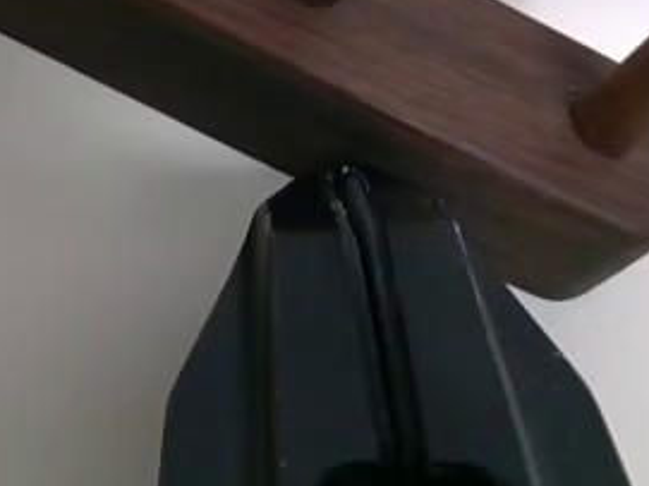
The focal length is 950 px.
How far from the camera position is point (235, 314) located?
0.075 meters

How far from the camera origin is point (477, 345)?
0.070m

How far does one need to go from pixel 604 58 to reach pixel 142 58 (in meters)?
0.052

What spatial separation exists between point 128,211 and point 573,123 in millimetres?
48

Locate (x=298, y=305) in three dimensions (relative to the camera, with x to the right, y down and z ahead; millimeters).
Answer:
(-2, 5, 71)

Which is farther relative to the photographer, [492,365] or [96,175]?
[96,175]

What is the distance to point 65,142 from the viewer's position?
10.0 cm

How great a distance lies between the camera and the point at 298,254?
0.076 metres

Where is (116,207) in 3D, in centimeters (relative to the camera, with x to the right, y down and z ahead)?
(-2.2, -0.4, 10.0)

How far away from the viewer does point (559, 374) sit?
0.071m

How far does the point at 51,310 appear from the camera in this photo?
9.4 cm

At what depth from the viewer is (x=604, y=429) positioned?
69 millimetres

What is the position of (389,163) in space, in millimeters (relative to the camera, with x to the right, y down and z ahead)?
(7, -8, 99)

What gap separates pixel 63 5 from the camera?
0.095 m

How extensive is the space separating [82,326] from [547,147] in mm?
51

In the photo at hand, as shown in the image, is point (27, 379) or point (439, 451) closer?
point (439, 451)

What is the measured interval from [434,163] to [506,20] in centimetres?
2.0

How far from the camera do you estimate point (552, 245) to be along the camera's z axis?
0.103 metres

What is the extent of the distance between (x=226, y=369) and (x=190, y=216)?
3.5cm

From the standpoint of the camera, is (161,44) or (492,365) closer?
(492,365)
